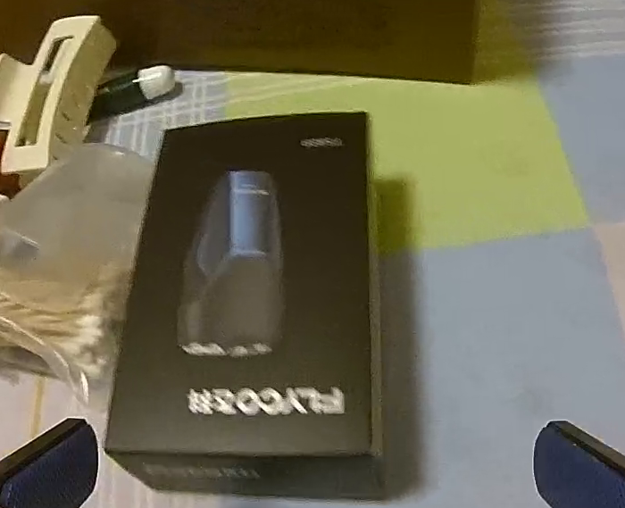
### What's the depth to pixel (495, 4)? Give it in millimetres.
321 millimetres

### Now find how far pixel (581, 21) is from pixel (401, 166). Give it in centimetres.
13.4 centimetres

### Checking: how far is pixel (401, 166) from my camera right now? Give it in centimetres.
27.7 centimetres

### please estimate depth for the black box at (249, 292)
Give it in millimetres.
214 millimetres

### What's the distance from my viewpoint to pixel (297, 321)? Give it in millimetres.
206 millimetres

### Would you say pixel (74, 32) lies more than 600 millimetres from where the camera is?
no

